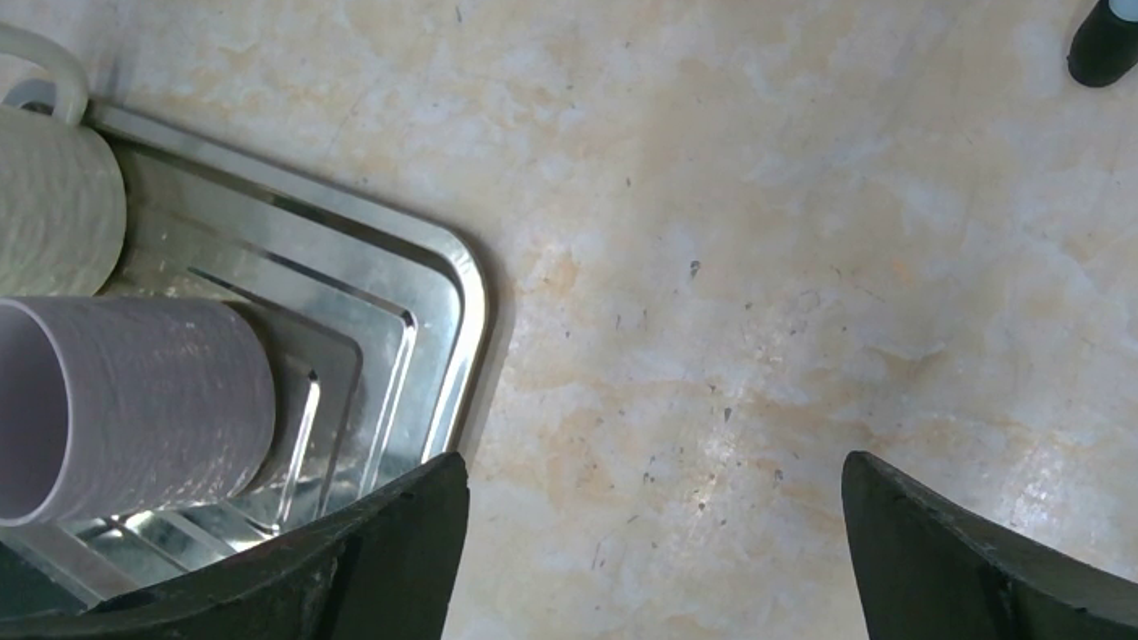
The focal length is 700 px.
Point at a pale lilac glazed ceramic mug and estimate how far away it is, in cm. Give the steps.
Position in the image: (130, 401)
Opposite edges: (130, 298), (130, 512)
Span in pixels = 512 - 298 = 214 px
True span ≈ 9.1 cm
Depth = focal length · true span / span in pixels = 700 · 9.1 / 214 = 29.8 cm
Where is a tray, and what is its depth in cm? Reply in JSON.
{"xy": [355, 285], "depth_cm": 32.2}
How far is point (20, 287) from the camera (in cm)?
34.4
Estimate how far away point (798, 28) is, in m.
0.25
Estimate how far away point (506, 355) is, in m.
0.30
